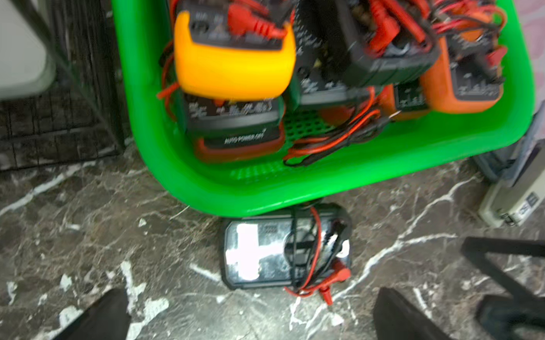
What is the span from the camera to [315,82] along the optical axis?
0.205m

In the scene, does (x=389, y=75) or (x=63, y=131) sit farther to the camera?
(x=63, y=131)

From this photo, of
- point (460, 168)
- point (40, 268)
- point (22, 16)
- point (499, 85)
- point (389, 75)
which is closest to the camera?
point (22, 16)

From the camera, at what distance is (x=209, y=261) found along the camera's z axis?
24.8 cm

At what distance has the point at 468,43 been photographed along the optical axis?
248 mm

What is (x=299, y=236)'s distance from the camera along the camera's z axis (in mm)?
231

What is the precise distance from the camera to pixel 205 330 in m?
0.241

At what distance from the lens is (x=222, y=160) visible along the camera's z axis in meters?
0.223

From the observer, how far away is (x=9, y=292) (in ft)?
0.630

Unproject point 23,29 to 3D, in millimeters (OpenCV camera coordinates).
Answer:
(-84, -44, 78)

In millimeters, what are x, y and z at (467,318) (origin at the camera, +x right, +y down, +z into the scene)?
(236, 170, 350)

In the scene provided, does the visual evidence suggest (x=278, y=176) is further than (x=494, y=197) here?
No

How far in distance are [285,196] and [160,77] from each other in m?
0.113

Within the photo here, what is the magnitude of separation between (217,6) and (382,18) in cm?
9.6

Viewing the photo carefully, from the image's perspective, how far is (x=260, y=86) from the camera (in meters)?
0.136

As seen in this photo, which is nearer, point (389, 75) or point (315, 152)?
point (389, 75)

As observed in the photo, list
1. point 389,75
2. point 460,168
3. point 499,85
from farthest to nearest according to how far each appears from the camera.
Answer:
point 460,168, point 499,85, point 389,75

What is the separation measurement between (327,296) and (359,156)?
0.144m

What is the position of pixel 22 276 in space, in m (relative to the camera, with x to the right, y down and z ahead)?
(-0.201, 0.080, 0.195)

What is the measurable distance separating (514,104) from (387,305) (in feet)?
0.956

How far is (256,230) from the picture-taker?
22.7cm

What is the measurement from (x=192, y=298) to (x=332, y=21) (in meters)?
0.245

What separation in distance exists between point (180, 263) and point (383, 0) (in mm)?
246
